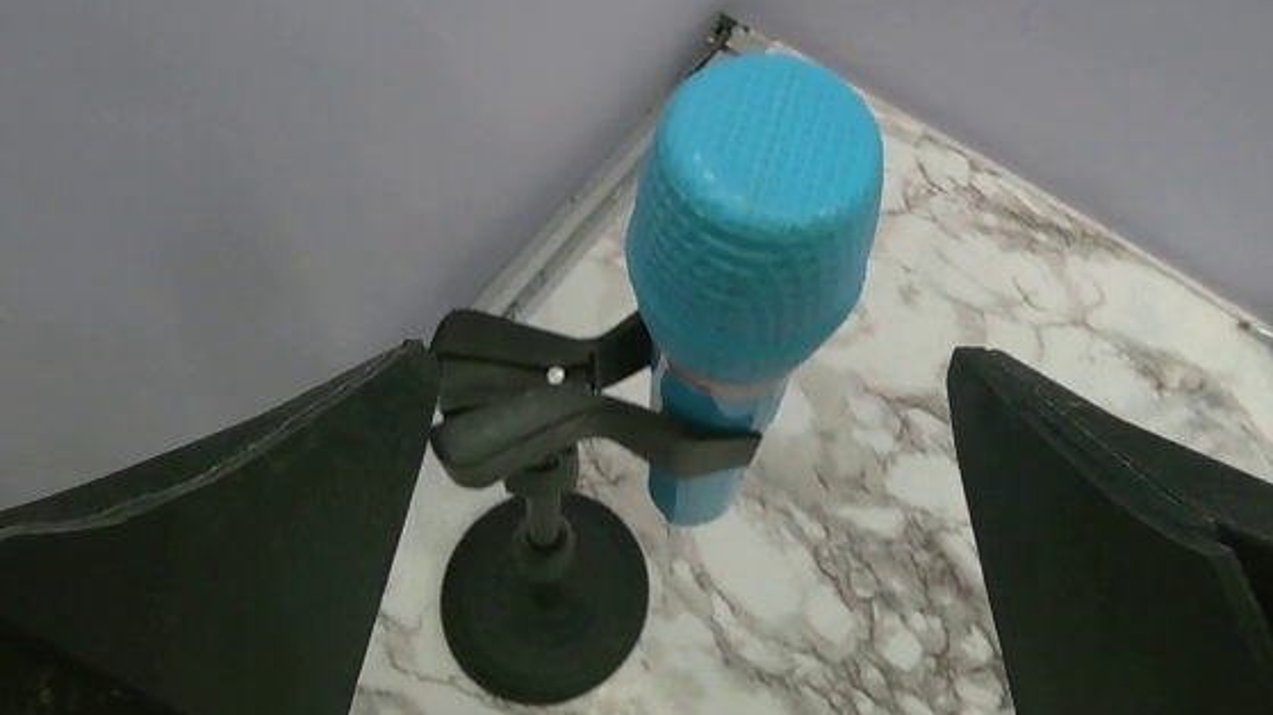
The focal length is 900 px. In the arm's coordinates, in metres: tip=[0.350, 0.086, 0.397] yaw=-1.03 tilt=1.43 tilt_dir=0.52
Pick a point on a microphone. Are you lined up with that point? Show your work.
Microphone: at (757, 210)
Going straight down, the gripper lands at: (594, 664)
Gap right in the image ≈ 0.005 m
Gap up in the image ≈ 0.014 m
Image right, in the arm's axes = (cos(yaw), sin(yaw)) = (cos(-1.03), sin(-1.03)) = (0.515, -0.857)
Image up, in the arm's axes = (-sin(yaw), cos(yaw)) = (0.857, 0.515)
Move = gap right × image right + gap up × image up = 0.005 × (0.515, -0.857) + 0.014 × (0.857, 0.515) = (0.015, 0.003) m
Target = tip + move = (0.350, 0.086) + (0.015, 0.003) = (0.365, 0.089) m
Distance to move = √(0.015² + 0.003²) = 0.015 m
Lined up (within 0.02 m)? 0.015 < 0.02, so yes
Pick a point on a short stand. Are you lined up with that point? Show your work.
Short stand: at (534, 545)
Going straight down, the gripper lands at: (594, 664)
Gap right in the image ≈ -0.032 m
Gap up in the image ≈ 0.026 m
Image right, in the arm's axes = (cos(yaw), sin(yaw)) = (cos(-1.03), sin(-1.03)) = (0.515, -0.857)
Image up, in the arm's axes = (-sin(yaw), cos(yaw)) = (0.857, 0.515)
Move = gap right × image right + gap up × image up = -0.032 × (0.515, -0.857) + 0.026 × (0.857, 0.515) = (0.006, 0.041) m
Target = tip + move = (0.350, 0.086) + (0.006, 0.041) = (0.356, 0.127) m
Distance to move = √(0.006² + 0.041²) = 0.041 m
Lined up (within 0.02 m)? 0.041 ≥ 0.02, so no
